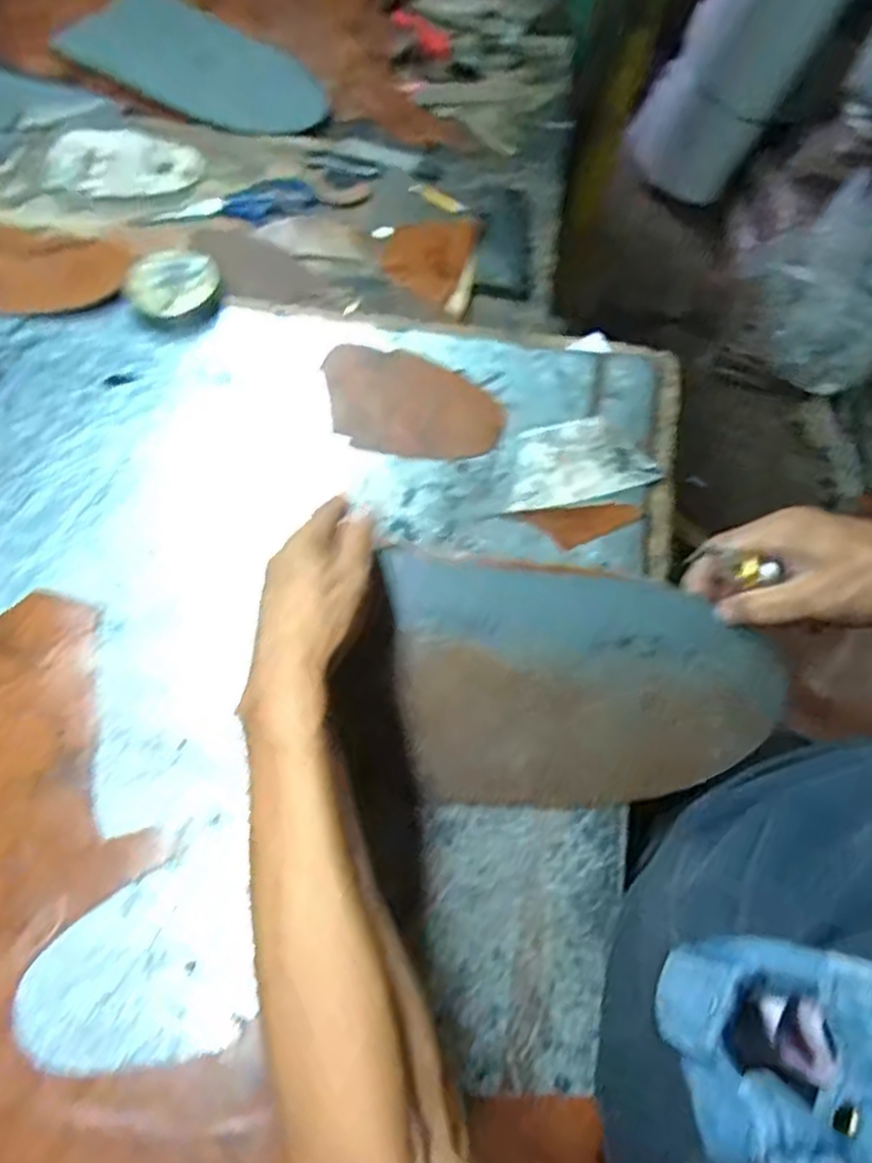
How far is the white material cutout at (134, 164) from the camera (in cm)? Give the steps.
Edges: (45, 165), (205, 162)
Physical size ≈ 16.5 cm
Apparent size = √((205 - 45)² + (165 - 162)²) = 160 px
Focal length ≈ 780 px
Depth = focal length · physical size / apparent size = 780 · 16.5 / 160 = 80.4 cm
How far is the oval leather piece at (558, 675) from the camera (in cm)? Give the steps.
Edges: (394, 664), (780, 721)
Physical size ≈ 24.5 cm
Apparent size = √((780 - 394)² + (721 - 664)²) = 390 px
Depth = focal length · physical size / apparent size = 780 · 24.5 / 390 = 49.0 cm
